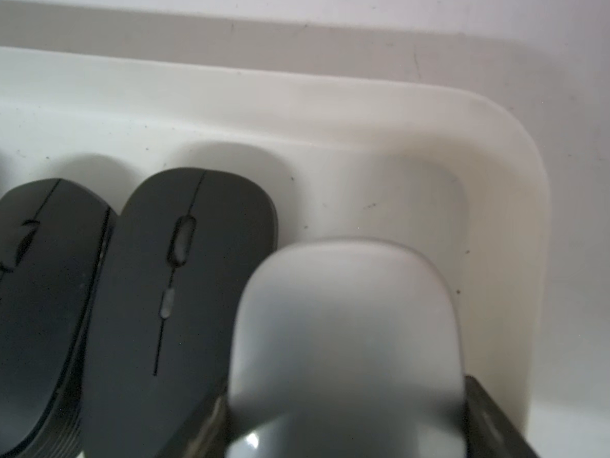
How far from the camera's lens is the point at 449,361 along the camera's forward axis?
0.078 m

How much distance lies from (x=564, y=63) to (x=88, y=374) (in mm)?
194

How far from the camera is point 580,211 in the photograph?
0.113m

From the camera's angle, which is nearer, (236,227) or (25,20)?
(236,227)

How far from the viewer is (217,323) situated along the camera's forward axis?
12.1 centimetres

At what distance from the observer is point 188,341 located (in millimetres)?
122

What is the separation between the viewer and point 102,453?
0.123 meters

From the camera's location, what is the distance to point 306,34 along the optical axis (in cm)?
13.4

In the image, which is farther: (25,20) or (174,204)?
(25,20)

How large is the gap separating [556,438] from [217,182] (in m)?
0.143

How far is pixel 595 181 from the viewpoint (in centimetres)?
11.2

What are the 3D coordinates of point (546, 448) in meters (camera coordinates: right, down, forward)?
(0.084, 0.070, 0.117)

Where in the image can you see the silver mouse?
(347, 316)

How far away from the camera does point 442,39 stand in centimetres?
12.2

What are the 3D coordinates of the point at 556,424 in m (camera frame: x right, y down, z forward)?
(0.087, 0.063, 0.117)

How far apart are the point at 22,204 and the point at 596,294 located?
8.07 inches
